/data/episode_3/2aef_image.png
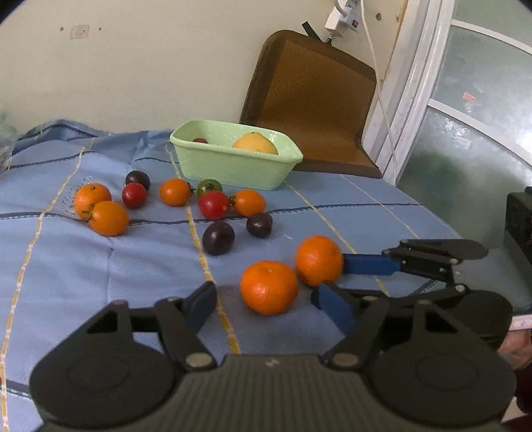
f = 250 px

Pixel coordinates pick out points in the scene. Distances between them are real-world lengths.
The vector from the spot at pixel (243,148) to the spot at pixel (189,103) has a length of 0.216 m.
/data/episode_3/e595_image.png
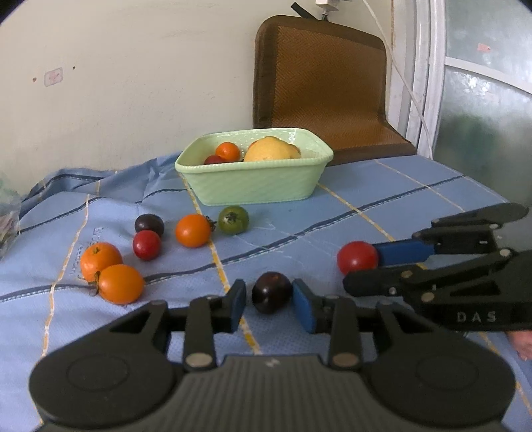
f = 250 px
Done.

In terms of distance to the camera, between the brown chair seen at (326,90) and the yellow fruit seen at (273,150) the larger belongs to the brown chair.
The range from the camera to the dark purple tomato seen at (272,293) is 0.142 m.
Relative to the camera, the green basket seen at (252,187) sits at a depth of 0.251 m.
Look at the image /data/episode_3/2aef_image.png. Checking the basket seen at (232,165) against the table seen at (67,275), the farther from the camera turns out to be the basket.
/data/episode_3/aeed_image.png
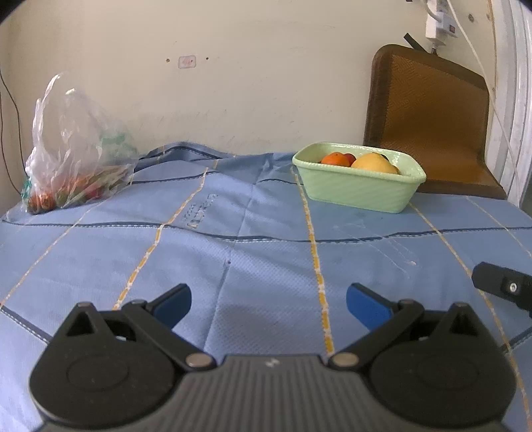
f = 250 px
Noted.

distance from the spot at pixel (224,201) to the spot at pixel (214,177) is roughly 0.076 m
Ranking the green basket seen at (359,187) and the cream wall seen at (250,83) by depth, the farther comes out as the cream wall.
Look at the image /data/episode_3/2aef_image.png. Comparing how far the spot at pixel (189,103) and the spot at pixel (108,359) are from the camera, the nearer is the spot at pixel (108,359).
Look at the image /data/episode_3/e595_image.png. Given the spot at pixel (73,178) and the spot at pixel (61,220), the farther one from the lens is the spot at pixel (73,178).
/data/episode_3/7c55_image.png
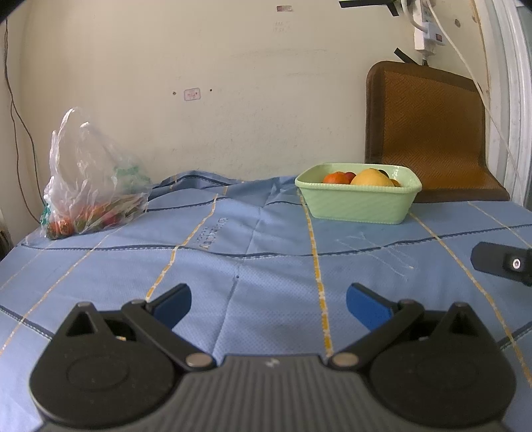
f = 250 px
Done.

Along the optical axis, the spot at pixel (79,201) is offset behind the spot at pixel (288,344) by 0.191 m.
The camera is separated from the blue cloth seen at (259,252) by 0.262 m.
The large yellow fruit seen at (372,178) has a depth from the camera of 0.293 m.
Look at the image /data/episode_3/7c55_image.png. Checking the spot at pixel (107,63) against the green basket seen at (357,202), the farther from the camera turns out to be the spot at pixel (107,63).
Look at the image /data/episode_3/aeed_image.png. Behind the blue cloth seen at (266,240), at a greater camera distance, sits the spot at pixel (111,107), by 0.150 m.
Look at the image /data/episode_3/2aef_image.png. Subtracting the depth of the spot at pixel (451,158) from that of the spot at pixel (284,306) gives -0.340 m.
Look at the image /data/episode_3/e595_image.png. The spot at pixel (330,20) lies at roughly 0.370 m from the camera.
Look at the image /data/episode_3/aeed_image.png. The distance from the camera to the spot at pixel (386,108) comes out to 0.403 m.
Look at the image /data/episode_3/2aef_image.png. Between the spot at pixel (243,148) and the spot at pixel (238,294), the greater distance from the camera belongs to the spot at pixel (243,148).
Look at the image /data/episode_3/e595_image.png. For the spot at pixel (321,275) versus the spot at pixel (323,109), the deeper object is the spot at pixel (323,109).
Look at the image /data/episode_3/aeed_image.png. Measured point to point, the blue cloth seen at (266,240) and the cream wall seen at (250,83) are 0.320 m apart.
